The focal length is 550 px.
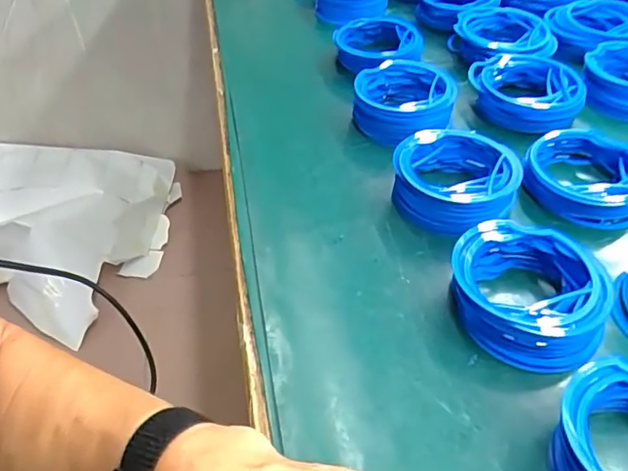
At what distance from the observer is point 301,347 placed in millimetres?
379

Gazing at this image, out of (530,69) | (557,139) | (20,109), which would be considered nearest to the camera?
(557,139)

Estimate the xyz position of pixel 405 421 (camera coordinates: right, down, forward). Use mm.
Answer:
(56, 115, 342)

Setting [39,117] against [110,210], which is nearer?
[110,210]

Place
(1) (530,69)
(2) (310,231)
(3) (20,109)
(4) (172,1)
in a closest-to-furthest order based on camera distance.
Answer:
(2) (310,231) → (1) (530,69) → (4) (172,1) → (3) (20,109)

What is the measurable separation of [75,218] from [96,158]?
0.247 m

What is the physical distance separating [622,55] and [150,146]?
1303 millimetres

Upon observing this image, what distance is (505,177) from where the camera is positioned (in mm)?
457

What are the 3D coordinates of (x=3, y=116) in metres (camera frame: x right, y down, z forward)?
(-0.868, -0.333, 1.469)

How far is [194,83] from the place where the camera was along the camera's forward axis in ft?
4.907

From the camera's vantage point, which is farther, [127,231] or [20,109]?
[20,109]

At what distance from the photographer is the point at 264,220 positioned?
0.469 meters

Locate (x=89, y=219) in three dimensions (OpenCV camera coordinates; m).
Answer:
(-0.559, -0.039, 1.323)

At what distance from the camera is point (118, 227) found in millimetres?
1330

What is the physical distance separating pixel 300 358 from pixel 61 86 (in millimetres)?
1392

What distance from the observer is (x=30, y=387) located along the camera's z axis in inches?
11.66

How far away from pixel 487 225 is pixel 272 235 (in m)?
0.168

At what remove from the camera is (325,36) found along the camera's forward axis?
723mm

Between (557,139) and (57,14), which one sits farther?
(57,14)

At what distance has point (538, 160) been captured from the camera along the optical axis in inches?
19.94

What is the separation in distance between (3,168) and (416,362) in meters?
1.407

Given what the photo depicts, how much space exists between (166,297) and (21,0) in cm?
82.9

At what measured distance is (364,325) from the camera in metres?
0.394
